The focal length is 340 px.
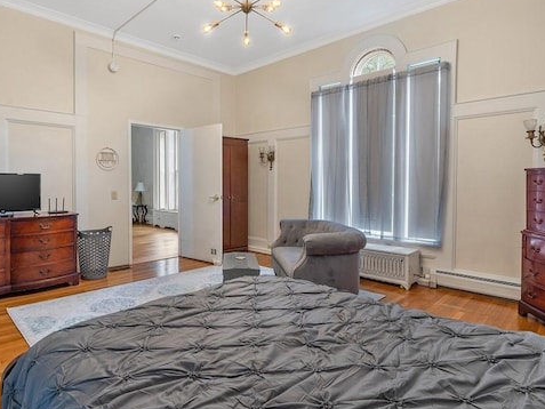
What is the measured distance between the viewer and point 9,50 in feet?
12.1

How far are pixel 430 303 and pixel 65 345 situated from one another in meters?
3.62

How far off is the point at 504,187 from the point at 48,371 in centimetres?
438

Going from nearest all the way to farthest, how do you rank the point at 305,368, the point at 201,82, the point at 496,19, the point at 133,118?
1. the point at 305,368
2. the point at 496,19
3. the point at 133,118
4. the point at 201,82

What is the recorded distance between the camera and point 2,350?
2443mm

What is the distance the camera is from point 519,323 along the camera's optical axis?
331 cm

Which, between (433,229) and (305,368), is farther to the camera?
(433,229)

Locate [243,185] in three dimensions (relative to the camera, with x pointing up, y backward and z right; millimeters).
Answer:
(360, -6236, -559)

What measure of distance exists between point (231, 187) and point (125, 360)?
491 cm

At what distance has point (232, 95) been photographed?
651 cm

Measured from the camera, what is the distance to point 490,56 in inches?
154

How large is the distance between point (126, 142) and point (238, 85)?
264cm

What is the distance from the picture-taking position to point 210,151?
5308 mm

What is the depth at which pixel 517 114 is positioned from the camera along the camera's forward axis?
381cm

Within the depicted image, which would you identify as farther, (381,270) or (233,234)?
(233,234)

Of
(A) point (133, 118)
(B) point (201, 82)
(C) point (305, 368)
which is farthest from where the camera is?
(B) point (201, 82)

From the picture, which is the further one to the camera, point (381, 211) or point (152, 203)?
point (152, 203)

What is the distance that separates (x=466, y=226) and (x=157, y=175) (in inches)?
308

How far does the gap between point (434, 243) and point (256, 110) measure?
369 centimetres

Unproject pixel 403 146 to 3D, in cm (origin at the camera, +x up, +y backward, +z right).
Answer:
(75, -449, 167)

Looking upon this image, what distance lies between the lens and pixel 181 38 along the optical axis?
16.1ft

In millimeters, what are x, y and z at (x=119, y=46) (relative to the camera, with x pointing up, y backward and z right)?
(2356, -4690, -2285)

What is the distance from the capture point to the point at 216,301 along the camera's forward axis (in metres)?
1.79
